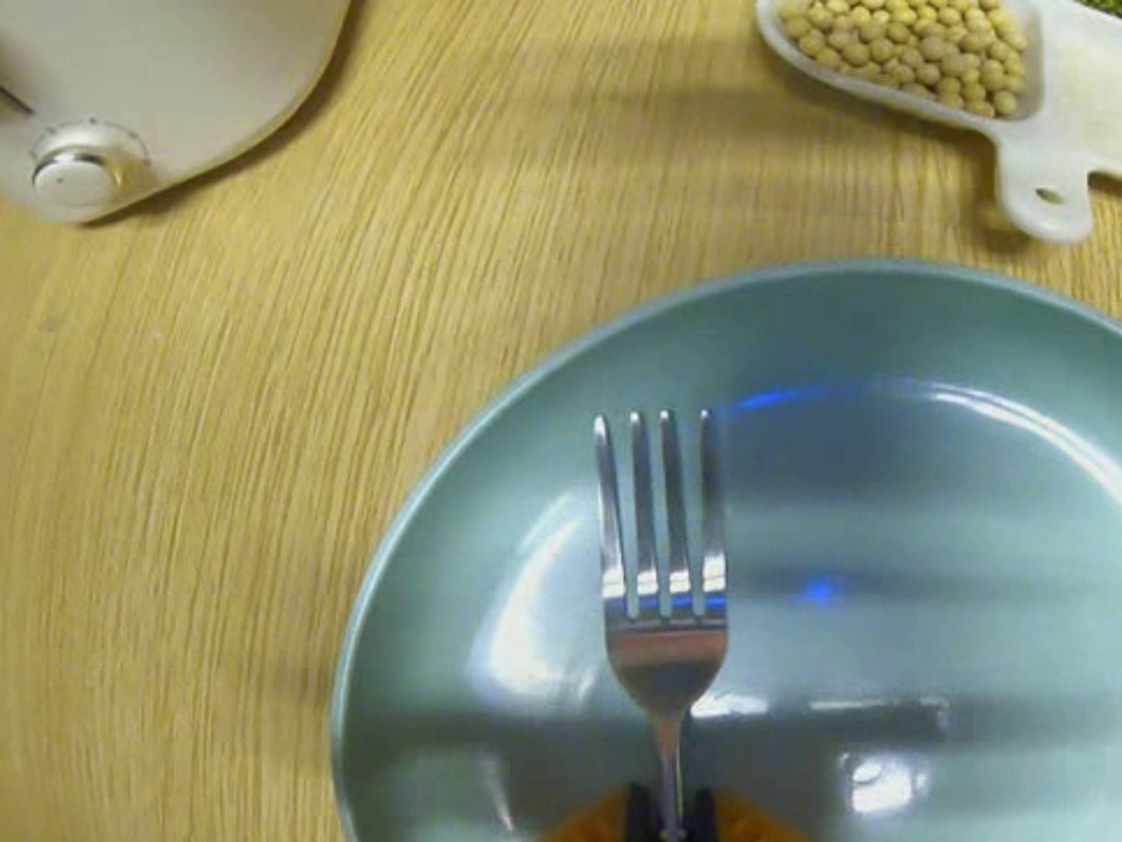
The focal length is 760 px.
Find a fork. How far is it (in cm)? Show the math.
Position in the image: (664, 599)
Opposite edges: (608, 652), (726, 646)
Size in pixels = √((726 - 608)² + (652 - 646)²) = 118 px
Physical size ≈ 2.2 cm
Depth = focal length × physical size / size in pixels = 760 × 2.2 / 118 = 14.2 cm
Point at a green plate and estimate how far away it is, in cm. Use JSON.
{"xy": [1023, 699], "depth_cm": 14.4}
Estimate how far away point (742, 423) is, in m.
0.15
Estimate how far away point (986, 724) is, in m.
0.14
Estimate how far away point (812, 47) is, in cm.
16.6
